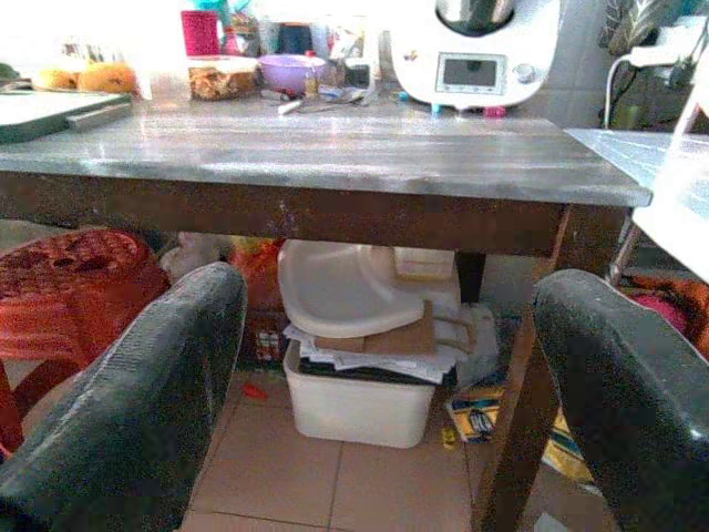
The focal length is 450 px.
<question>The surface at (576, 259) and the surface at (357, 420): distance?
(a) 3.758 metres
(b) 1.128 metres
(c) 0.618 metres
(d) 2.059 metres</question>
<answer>(c)</answer>
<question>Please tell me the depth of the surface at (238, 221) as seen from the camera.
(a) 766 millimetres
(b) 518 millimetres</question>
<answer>(b)</answer>
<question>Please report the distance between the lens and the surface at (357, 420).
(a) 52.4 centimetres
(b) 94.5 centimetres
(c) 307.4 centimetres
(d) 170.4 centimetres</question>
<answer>(b)</answer>
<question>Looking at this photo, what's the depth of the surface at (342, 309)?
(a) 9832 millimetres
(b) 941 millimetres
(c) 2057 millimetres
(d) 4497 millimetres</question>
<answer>(b)</answer>
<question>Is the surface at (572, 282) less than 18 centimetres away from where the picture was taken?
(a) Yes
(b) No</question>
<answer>(a)</answer>
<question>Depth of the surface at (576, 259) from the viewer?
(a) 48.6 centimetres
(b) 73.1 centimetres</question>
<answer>(a)</answer>
